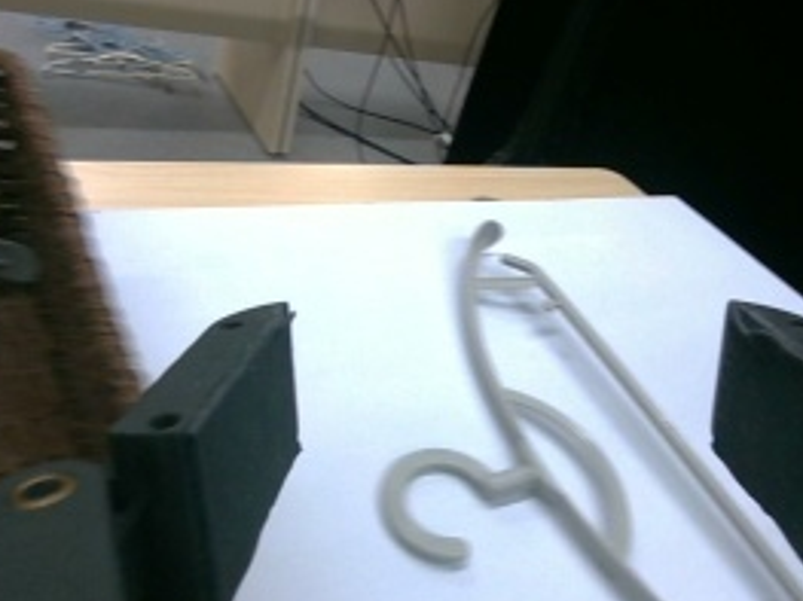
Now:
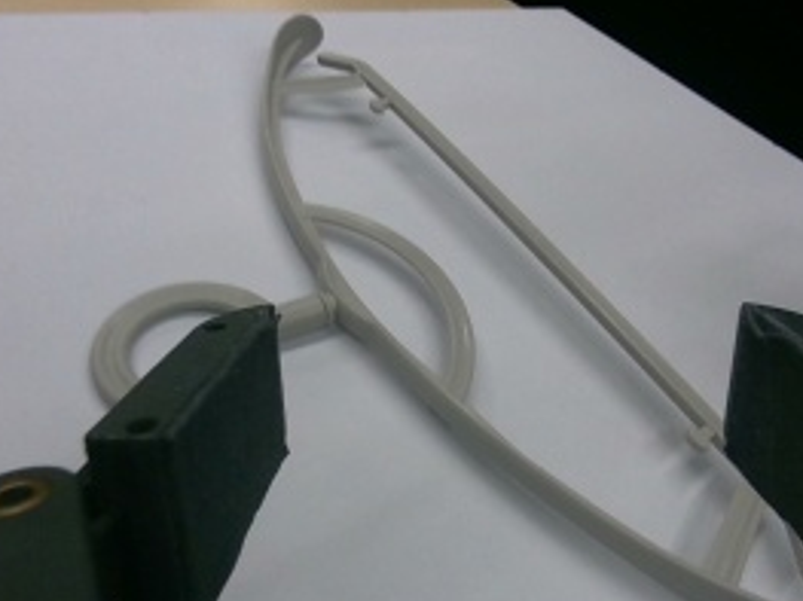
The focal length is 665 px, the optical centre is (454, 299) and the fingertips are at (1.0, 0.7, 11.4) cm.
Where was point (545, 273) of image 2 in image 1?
[674, 454]
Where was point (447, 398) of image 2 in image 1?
[614, 557]
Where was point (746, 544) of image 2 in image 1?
out of view
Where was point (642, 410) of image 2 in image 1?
[749, 581]
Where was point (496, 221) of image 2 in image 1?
[636, 406]
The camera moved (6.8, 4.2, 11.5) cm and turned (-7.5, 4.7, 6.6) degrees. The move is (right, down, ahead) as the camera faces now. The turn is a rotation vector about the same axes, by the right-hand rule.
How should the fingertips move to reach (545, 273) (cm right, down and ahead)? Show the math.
Match in image 1: (674, 454)
Lens distortion: small
Without the rotation = (674, 454) rotated by (7.5, -4.7, -6.6) degrees = (622, 340)
Parallax in x = 622 - 545 = 77 px
Pixels from centre = 622 - 454 = 168 px
Depth = (focal length * move right - pixels from centre * move ahead) / parallax = (665 * 6.8 - 168 * 11.5) / 77 = (4522 - 1932) / 77 = 2590 / 77 = 33.6 cm
Right of the camera = (x - centre x) * depth / focal length = (545 - 454) * 33.6 / 665 = 4.6 cm
Down from the camera = (y - centre y) * depth / focal length = (273 - 299) * 33.6 / 665 = -1.3 cm
Offset = (right, down, depth) - fingertips = (4.6, -1.3, 33.6) - (1.0, 0.7, 11.4) = (3.6, -2.0, 22.2) cm
Between the fingers? no
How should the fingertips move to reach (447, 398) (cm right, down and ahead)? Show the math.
Match in image 1: (614, 557)
Lens distortion: small
Without the rotation = (614, 557) rotated by (7.5, -4.7, -6.6) degrees = (574, 442)
Parallax in x = 574 - 447 = 127 px
Pixels from centre = 574 - 454 = 120 px
Depth = (focal length * move right - pixels from centre * move ahead) / parallax = (665 * 6.8 - 120 * 11.5) / 127 = (4522 - 1380) / 127 = 3142 / 127 = 24.7 cm
Right of the camera = (x - centre x) * depth / focal length = (447 - 454) * 24.7 / 665 = -0.3 cm
Down from the camera = (y - centre y) * depth / focal length = (398 - 299) * 24.7 / 665 = 3.7 cm
Offset = (right, down, depth) - fingertips = (-0.3, 3.7, 24.7) - (1.0, 0.7, 11.4) = (-1.3, 3.0, 13.3) cm
Between the fingers? no
